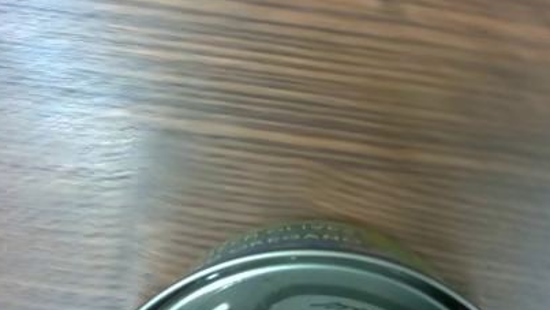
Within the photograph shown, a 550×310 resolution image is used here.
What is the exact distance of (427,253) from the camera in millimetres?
98

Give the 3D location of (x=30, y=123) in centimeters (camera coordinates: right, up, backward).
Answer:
(-5.4, 0.7, -10.3)

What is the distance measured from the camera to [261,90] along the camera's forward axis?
0.100 meters

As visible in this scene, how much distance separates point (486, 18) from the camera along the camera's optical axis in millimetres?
97

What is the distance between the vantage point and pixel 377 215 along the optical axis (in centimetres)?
9.9

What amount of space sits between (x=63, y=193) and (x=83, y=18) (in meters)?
0.039

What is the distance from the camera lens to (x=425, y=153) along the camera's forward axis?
98 mm

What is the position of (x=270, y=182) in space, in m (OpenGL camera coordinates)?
(-0.001, -0.006, -0.100)

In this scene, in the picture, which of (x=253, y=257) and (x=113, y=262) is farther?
(x=113, y=262)

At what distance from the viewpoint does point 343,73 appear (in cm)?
9.9

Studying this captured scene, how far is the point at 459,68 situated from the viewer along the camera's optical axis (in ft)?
0.319

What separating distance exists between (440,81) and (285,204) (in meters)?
0.044

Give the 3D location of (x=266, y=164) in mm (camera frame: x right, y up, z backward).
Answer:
(-2, -2, -100)

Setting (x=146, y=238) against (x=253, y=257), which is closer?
(x=253, y=257)

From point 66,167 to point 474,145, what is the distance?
0.302 feet

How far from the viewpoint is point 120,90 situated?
0.102m

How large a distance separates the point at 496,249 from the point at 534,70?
0.136 feet

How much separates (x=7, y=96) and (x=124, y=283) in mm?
49

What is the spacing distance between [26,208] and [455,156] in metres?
0.098

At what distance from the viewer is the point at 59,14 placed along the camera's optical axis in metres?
0.103

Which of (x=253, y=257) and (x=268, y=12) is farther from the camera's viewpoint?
(x=268, y=12)
